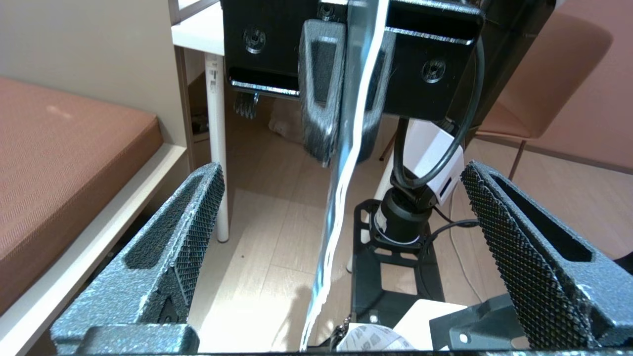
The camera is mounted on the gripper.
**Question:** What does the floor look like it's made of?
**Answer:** It looks like pale wood or a wood-effect laminate laid in planks.

**Question:** Which object lies further away from the lens, pixel <245, 169> or pixel <430, 79>? Answer in a sentence.
**Answer:** Looking at pixel <245, 169> and pixel <430, 79>, the one further back is pixel <245, 169>.

**Question:** How far does the white table leg near <217, 149> lie from the point of view of this shot? (Unit: m) Answer in a sentence.
**Answer:** From the lens, the white table leg near <217, 149> is about 0.86 metres away.

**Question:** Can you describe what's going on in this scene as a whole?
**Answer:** A wrist or gripper camera looks into a room, with textured grey gripper fingers at the sides and black mechanical parts with cables in the middle. A padded reddish-brown surface with a pale frame is on the left, and white legs stand on a light floor behind the equipment. A shiny, pale strip runs down the centre of the view.

**Question:** From the camera's point of view, is the spot near <559, 73> more than 2 metres away?
**Answer:** no

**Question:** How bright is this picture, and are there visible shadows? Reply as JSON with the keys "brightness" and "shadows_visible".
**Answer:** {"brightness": "well lit", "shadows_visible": true}

